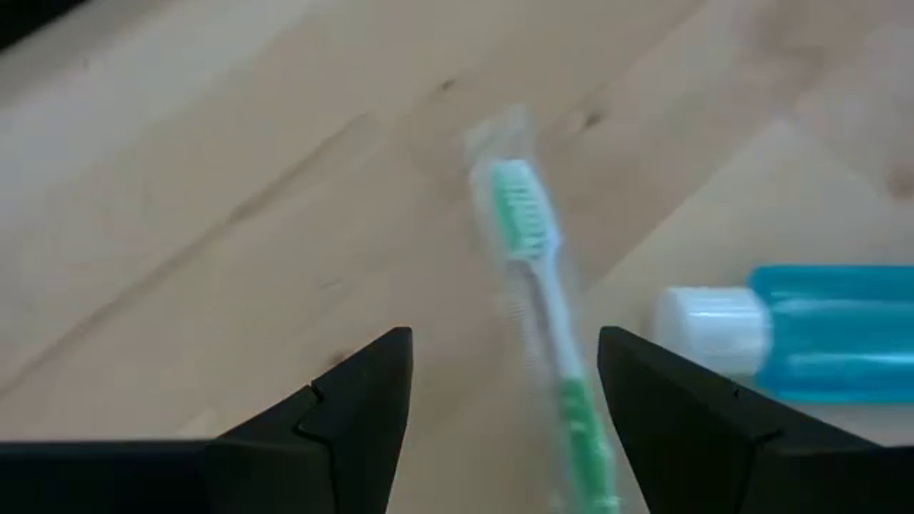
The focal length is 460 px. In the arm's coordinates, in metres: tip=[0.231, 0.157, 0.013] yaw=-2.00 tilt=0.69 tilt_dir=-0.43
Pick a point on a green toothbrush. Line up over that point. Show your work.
Green toothbrush: pixel (521, 209)
Spot straight below the gripper: (496, 356)
Error right in the picture ~ 0.009 m
Error up in the picture ~ 0.044 m
Picture right, in the arm's axes = (cos(yaw), sin(yaw)) = (cos(-2.00), sin(-2.00)) = (-0.416, -0.909)
Picture up, in the arm's axes = (-sin(yaw), cos(yaw)) = (0.909, -0.416)
Move = error right * picture right + error up * picture up = 0.009 * (-0.416, -0.909) + 0.044 * (0.909, -0.416) = (0.036, -0.026) m
Goal = tip + move = (0.231, 0.157) + (0.036, -0.026) = (0.267, 0.131) m
Distance to move = sqrt(0.036**2 + (-0.026)**2) = 0.044 m
Lined up to begin with (within 0.02 m)? 0.044 >= 0.02, so no
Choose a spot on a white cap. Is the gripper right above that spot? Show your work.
White cap: pixel (711, 327)
Spot straight below the gripper: (496, 356)
Error right in the picture ~ 0.052 m
Error up in the picture ~ 0.004 m
Picture right, in the arm's axes = (cos(yaw), sin(yaw)) = (cos(-2.00), sin(-2.00)) = (-0.416, -0.909)
Picture up, in the arm's axes = (-sin(yaw), cos(yaw)) = (0.909, -0.416)
Move = error right * picture right + error up * picture up = 0.052 * (-0.416, -0.909) + 0.004 * (0.909, -0.416) = (-0.018, -0.049) m
Goal = tip + move = (0.231, 0.157) + (-0.018, -0.049) = (0.213, 0.108) m
Distance to move = sqrt((-0.018)**2 + (-0.049)**2) = 0.052 m
Lined up (within 0.02 m)? 0.052 >= 0.02, so no
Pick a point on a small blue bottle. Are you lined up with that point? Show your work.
Small blue bottle: pixel (810, 330)
Spot straight below the gripper: (496, 356)
Error right in the picture ~ 0.078 m
Error up in the picture ~ 0.003 m
Picture right, in the arm's axes = (cos(yaw), sin(yaw)) = (cos(-2.00), sin(-2.00)) = (-0.416, -0.909)
Picture up, in the arm's axes = (-sin(yaw), cos(yaw)) = (0.909, -0.416)
Move = error right * picture right + error up * picture up = 0.078 * (-0.416, -0.909) + 0.003 * (0.909, -0.416) = (-0.030, -0.072) m
Goal = tip + move = (0.231, 0.157) + (-0.030, -0.072) = (0.201, 0.085) m
Distance to move = sqrt((-0.030)**2 + (-0.072)**2) = 0.078 m
Lined up (within 0.02 m)? 0.078 >= 0.02, so no
